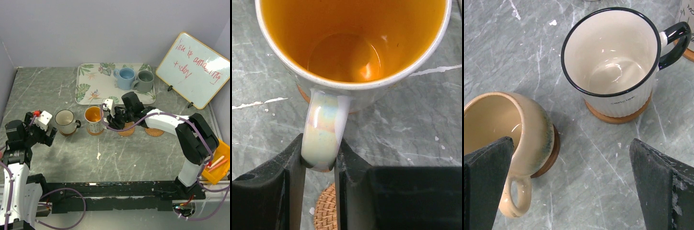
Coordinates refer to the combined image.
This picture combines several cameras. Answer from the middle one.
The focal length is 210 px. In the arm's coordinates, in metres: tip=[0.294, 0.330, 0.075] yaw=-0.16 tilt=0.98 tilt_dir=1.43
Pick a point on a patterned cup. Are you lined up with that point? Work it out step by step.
Patterned cup: at (352, 43)
Going straight down, the gripper lands at: (321, 140)
Offset right in the image ≈ 0.026 m
Offset up in the image ≈ 0.086 m
Image right, in the arm's axes = (cos(yaw), sin(yaw)) = (cos(-0.16), sin(-0.16)) = (0.987, -0.159)
Image up, in the arm's axes = (-sin(yaw), cos(yaw)) = (0.159, 0.987)
Move = offset right × image right + offset up × image up = 0.026 × (0.987, -0.159) + 0.086 × (0.159, 0.987) = (0.039, 0.081) m
Target = tip + move = (0.294, 0.330) + (0.039, 0.081) = (0.333, 0.411) m
Length of the move = √(0.039² + 0.081²) = 0.090 m
Lined up (within 0.02 m)? 0.090 ≥ 0.02, so no
